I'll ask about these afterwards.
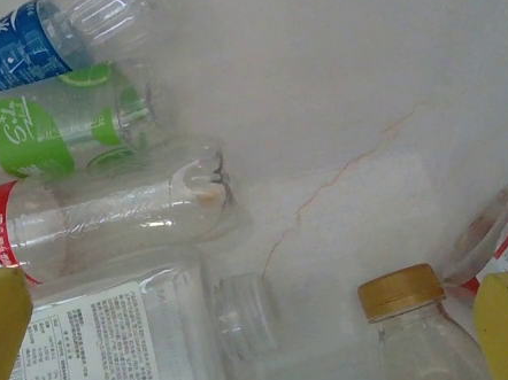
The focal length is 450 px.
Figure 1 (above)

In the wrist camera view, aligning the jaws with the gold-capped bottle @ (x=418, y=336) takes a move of 8.1 cm right and 11.3 cm down.
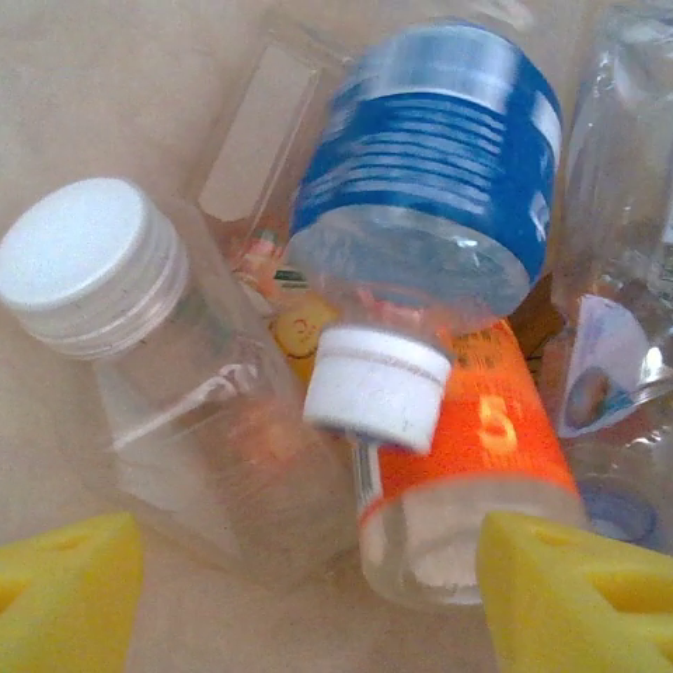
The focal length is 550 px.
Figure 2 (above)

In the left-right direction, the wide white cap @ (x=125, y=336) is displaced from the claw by 4.0 cm left.
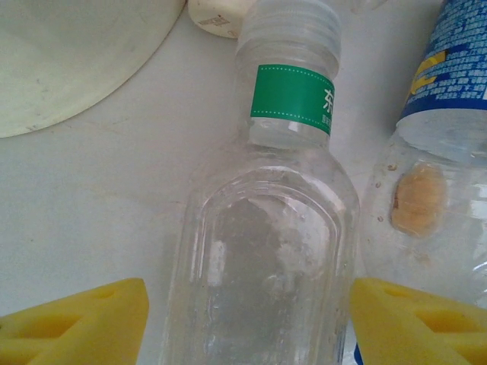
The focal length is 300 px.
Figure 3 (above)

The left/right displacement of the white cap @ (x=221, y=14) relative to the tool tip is 1.2 cm left.
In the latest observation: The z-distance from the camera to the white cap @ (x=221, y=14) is 12.5 cm.
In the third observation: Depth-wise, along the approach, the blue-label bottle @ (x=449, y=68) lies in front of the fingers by 4.0 cm.
